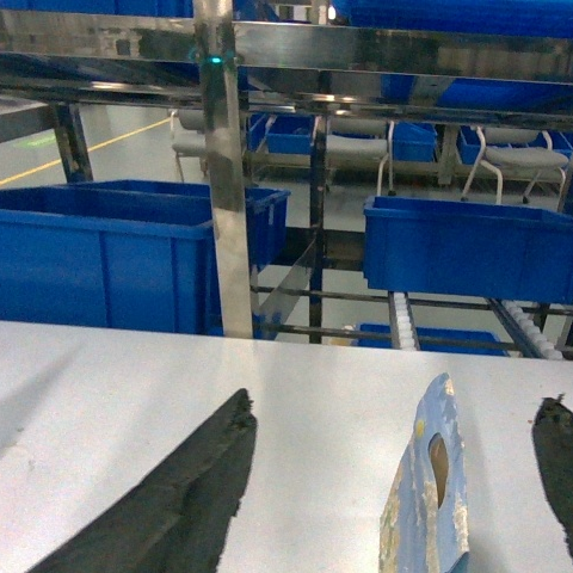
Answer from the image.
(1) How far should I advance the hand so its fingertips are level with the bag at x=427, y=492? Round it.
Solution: ~4 in
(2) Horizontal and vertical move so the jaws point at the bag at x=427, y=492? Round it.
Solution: 1 in to the right, 6 in down
